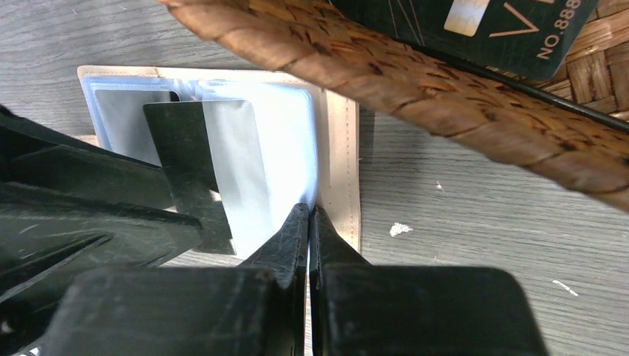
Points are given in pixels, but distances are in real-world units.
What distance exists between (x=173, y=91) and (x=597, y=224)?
0.585 ft

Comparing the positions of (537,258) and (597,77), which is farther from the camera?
(537,258)

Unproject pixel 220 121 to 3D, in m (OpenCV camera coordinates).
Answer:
(-0.042, -0.025, 0.144)

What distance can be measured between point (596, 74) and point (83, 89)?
0.776ft

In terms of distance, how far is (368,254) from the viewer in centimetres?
15.3

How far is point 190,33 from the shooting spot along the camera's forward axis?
142mm

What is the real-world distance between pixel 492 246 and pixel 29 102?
28.5 centimetres

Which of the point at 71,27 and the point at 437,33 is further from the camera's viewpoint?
the point at 71,27

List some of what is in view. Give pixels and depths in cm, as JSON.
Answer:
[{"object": "woven basket", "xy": [416, 96], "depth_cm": 4.1}, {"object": "dark green card", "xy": [476, 29], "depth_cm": 8.5}]

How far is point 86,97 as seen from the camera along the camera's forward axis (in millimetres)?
178

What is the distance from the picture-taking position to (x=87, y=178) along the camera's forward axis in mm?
146

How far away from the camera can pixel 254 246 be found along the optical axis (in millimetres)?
170

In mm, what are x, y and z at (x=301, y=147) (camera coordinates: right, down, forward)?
(-5, -13, 136)

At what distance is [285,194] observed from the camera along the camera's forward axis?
0.149 m

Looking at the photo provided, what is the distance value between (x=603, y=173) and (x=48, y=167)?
17.8 cm

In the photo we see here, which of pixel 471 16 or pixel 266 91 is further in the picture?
pixel 266 91

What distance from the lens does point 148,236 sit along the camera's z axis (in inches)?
5.24

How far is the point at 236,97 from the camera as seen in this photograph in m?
0.139
